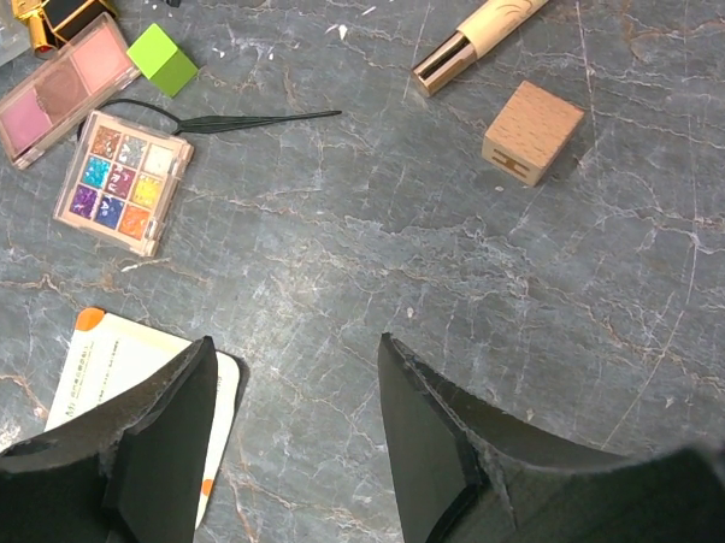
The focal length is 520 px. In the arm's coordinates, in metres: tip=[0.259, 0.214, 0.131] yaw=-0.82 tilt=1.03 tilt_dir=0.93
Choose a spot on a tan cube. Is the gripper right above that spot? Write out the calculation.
Tan cube: pixel (529, 133)
Spot straight below the gripper: (366, 350)
Gap right in the picture ≈ 0.077 m
Gap up in the picture ≈ 0.094 m
Picture right, in the arm's axes = (cos(yaw), sin(yaw)) = (cos(-0.82), sin(-0.82)) = (0.682, -0.731)
Picture up, in the arm's axes = (-sin(yaw), cos(yaw)) = (0.731, 0.682)
Move = gap right × picture right + gap up × picture up = 0.077 × (0.682, -0.731) + 0.094 × (0.731, 0.682) = (0.121, 0.008) m
Goal = tip + move = (0.259, 0.214) + (0.121, 0.008) = (0.380, 0.222) m
Distance to move = √(0.121² + 0.008²) = 0.121 m
Lined up (within 0.02 m)? 0.121 ≥ 0.02, so no
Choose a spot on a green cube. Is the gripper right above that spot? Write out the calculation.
Green cube: pixel (164, 63)
Spot straight below the gripper: (366, 350)
Gap right in the picture ≈ -0.107 m
Gap up in the picture ≈ 0.158 m
Picture right, in the arm's axes = (cos(yaw), sin(yaw)) = (cos(-0.82), sin(-0.82)) = (0.682, -0.731)
Picture up, in the arm's axes = (-sin(yaw), cos(yaw)) = (0.731, 0.682)
Move = gap right × picture right + gap up × picture up = -0.107 × (0.682, -0.731) + 0.158 × (0.731, 0.682) = (0.043, 0.186) m
Goal = tip + move = (0.259, 0.214) + (0.043, 0.186) = (0.302, 0.400) m
Distance to move = √(0.043² + 0.186²) = 0.191 m
Lined up (within 0.02 m)? 0.191 ≥ 0.02, so no
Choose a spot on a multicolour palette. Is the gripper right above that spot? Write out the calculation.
Multicolour palette: pixel (125, 171)
Spot straight below the gripper: (366, 350)
Gap right in the picture ≈ -0.140 m
Gap up in the picture ≈ 0.105 m
Picture right, in the arm's axes = (cos(yaw), sin(yaw)) = (cos(-0.82), sin(-0.82)) = (0.682, -0.731)
Picture up, in the arm's axes = (-sin(yaw), cos(yaw)) = (0.731, 0.682)
Move = gap right × picture right + gap up × picture up = -0.140 × (0.682, -0.731) + 0.105 × (0.731, 0.682) = (-0.019, 0.174) m
Goal = tip + move = (0.259, 0.214) + (-0.019, 0.174) = (0.240, 0.388) m
Distance to move = √((-0.019)² + 0.174²) = 0.175 m
Lined up (within 0.02 m)? 0.175 ≥ 0.02, so no
